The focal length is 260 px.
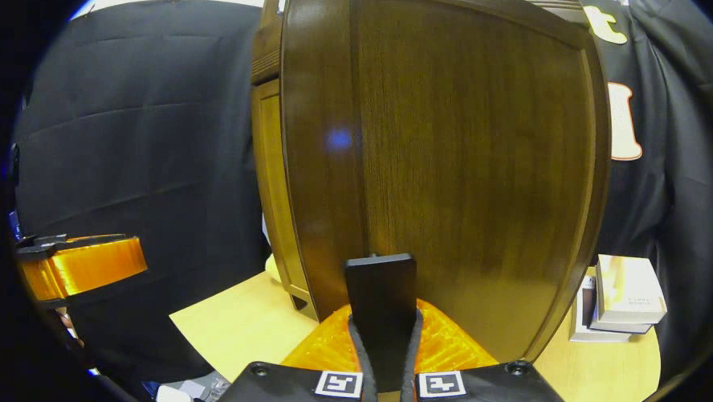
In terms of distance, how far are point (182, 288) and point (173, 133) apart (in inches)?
37.77

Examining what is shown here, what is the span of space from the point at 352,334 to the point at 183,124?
59.09 inches

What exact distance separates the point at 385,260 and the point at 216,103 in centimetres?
139.4

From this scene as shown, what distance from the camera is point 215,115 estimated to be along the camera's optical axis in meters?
1.12

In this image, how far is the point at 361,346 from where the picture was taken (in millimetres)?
89

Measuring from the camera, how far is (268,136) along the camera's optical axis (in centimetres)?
43.5

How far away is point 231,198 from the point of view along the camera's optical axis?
1212 millimetres

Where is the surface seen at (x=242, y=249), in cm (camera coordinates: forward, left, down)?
(123.4, 60.5, 28.8)

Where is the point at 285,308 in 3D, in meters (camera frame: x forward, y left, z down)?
(0.599, 0.192, 0.314)

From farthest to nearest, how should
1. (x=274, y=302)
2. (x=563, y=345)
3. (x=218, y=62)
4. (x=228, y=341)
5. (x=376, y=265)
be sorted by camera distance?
(x=218, y=62) → (x=274, y=302) → (x=228, y=341) → (x=563, y=345) → (x=376, y=265)

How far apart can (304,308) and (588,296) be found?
71.3cm

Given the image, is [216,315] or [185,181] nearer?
[216,315]

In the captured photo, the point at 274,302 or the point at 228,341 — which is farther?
the point at 274,302

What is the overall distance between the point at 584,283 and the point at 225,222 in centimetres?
151.7

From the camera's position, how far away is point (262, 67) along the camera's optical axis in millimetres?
399

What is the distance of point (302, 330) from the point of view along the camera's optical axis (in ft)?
1.68

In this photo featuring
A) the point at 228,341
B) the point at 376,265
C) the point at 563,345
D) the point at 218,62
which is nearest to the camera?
the point at 376,265

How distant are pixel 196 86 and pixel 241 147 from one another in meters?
0.54

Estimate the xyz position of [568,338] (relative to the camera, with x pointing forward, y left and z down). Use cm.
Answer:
(31.9, -42.6, 34.0)

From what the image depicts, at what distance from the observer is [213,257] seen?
1226 millimetres

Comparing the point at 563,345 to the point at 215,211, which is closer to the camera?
the point at 563,345

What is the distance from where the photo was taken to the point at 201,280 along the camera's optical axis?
3.933 ft

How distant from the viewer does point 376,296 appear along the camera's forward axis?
0.344 feet
